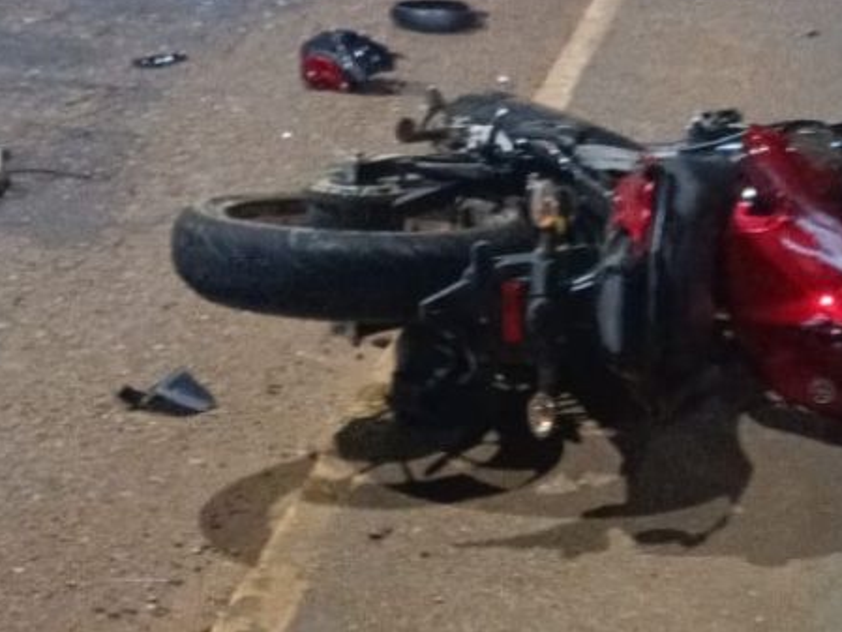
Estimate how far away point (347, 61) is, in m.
7.281
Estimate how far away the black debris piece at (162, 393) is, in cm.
482.4
